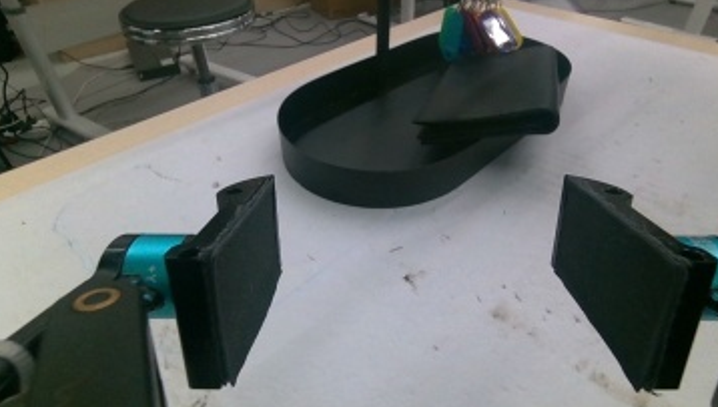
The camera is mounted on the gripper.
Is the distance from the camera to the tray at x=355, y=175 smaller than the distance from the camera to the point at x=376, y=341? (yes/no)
No
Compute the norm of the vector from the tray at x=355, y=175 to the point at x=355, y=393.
Best guess: 12.9 centimetres.
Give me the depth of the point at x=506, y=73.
35.5 centimetres or so.
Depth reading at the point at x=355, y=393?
Close to 19.1 centimetres.
